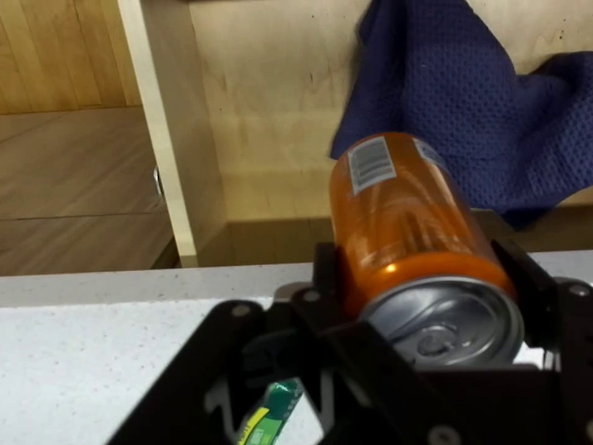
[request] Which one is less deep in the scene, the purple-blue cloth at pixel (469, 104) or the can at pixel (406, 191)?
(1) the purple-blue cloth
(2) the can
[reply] 2
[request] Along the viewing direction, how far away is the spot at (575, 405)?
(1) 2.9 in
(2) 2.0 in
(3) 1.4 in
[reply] 1
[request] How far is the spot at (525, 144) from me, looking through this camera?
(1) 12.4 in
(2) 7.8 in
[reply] 1
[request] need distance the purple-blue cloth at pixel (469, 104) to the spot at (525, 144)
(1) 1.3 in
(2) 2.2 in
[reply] 2
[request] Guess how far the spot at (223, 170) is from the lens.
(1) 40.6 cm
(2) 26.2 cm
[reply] 1
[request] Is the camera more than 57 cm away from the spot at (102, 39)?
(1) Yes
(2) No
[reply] 1
